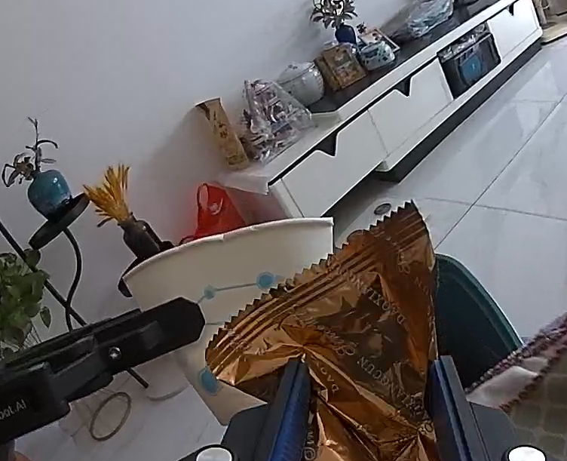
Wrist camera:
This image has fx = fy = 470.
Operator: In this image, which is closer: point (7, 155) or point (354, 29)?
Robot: point (7, 155)
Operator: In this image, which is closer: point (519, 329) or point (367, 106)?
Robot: point (519, 329)
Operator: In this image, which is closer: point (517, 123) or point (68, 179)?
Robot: point (68, 179)
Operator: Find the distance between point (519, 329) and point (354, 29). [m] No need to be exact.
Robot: 1.5
